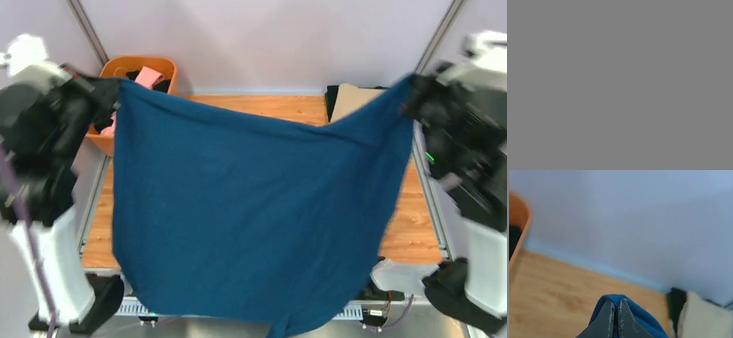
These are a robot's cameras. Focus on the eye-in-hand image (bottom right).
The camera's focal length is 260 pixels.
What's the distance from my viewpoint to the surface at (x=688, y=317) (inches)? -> 34.8 inches
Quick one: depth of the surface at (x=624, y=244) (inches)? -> 33.8 inches
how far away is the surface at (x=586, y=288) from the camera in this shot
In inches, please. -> 33.2 inches
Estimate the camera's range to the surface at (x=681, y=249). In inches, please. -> 34.7 inches
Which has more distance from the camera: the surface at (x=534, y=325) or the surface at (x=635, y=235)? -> the surface at (x=635, y=235)
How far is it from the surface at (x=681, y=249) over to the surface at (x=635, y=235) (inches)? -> 6.8 inches
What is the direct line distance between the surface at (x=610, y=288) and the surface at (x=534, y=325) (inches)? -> 11.7 inches
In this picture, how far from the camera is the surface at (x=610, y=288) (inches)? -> 35.1 inches
